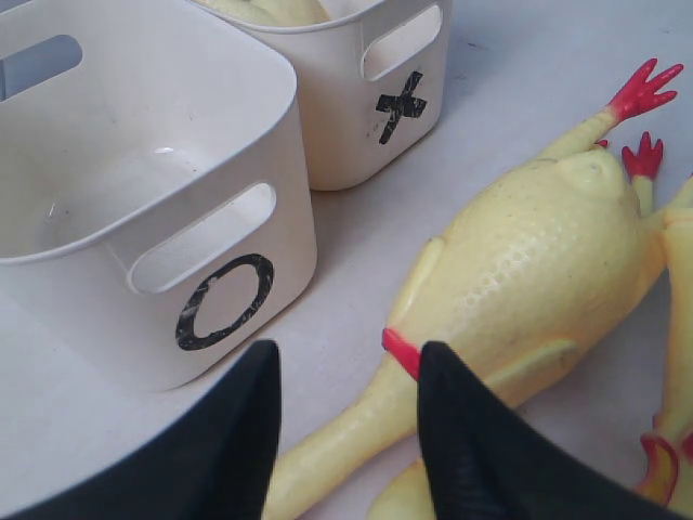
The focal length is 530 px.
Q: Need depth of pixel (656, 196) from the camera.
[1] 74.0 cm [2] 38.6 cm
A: 2
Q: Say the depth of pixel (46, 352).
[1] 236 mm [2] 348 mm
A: 2
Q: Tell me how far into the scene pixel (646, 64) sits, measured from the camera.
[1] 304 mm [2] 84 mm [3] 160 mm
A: 1
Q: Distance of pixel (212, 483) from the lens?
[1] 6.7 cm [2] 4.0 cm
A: 1
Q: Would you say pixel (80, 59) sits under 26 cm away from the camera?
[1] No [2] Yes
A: 1
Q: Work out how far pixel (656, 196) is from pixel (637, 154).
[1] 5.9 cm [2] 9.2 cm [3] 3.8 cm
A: 3
